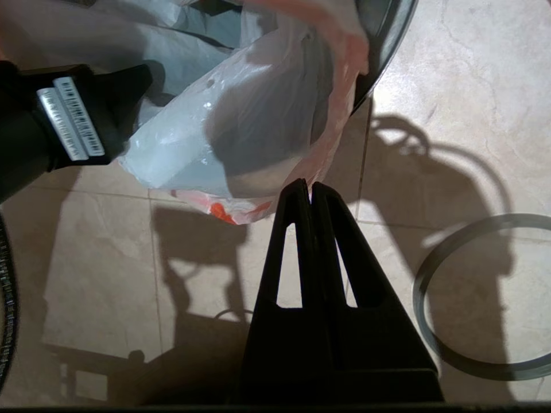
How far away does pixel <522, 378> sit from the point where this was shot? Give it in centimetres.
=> 53.7 centimetres
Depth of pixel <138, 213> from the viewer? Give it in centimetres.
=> 57.5 centimetres
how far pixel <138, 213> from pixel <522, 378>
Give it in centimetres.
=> 62.7 centimetres
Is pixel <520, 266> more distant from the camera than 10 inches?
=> Yes
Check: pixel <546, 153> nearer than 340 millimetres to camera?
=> No
